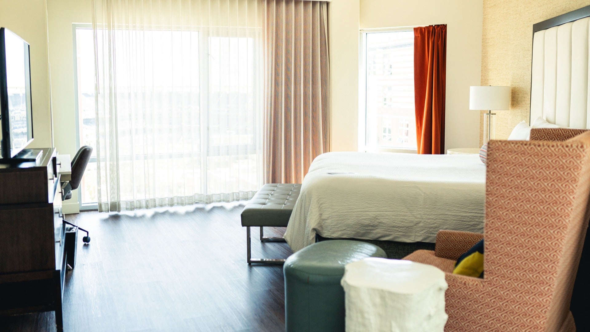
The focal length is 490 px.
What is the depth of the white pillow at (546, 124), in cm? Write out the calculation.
Endpoints: (530, 127), (565, 127)
Actual span ≈ 28.5 cm
Span in pixels = 565 - 530 = 35 px
Depth = focal length · actual span / span in pixels = 490 · 28.5 / 35 = 399.0 cm
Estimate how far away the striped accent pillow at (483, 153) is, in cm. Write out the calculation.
Endpoints: (486, 143), (485, 164)
Actual span ≈ 15.7 cm
Span in pixels = √((486 - 485)² + (164 - 143)²) = 21 px
Depth = focal length · actual span / span in pixels = 490 · 15.7 / 21 = 366.3 cm
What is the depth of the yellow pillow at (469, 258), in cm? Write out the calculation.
Endpoints: (482, 238), (482, 278)
Actual span ≈ 16.3 cm
Span in pixels = 278 - 238 = 40 px
Depth = focal length · actual span / span in pixels = 490 · 16.3 / 40 = 199.7 cm
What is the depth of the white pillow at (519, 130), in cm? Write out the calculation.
Endpoints: (507, 138), (529, 138)
Actual span ≈ 18.0 cm
Span in pixels = 529 - 507 = 22 px
Depth = focal length · actual span / span in pixels = 490 · 18.0 / 22 = 400.9 cm
